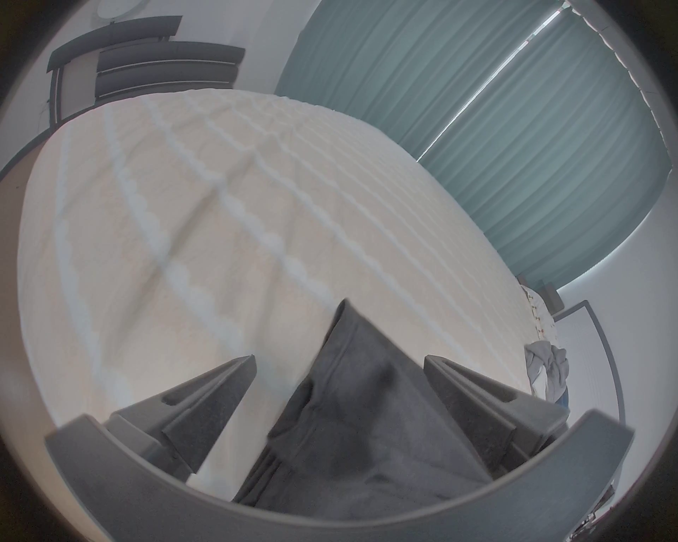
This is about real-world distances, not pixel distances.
Checking: how far is the spot at pixel (386, 107) from the spot at pixel (439, 231)? Reply in plain English.
distance from the spot at pixel (386, 107) to the spot at pixel (439, 231) is roughly 137.3 centimetres
What's the range from the camera to the spot at pixel (390, 140)? Reply in plain English.
From the lens, the spot at pixel (390, 140) is about 95.8 centimetres away.
Farther one, the spot at pixel (293, 132) or the spot at pixel (264, 209)? Reply in plain English.
Between the spot at pixel (293, 132) and the spot at pixel (264, 209), the one lying at greater depth is the spot at pixel (293, 132).
So how far away from us is the spot at pixel (458, 247) in this picture? Reply in plain English.
The spot at pixel (458, 247) appears at a camera distance of 43.8 centimetres.
Please compute the straight-line distance between the spot at pixel (390, 140) and the spot at pixel (293, 132). Reply in plain English.
Straight-line distance, the spot at pixel (390, 140) to the spot at pixel (293, 132): 94.6 centimetres.
I'd like the distance from the camera to the spot at pixel (404, 233). Reply in plain English.
The spot at pixel (404, 233) appears at a camera distance of 29.3 centimetres.
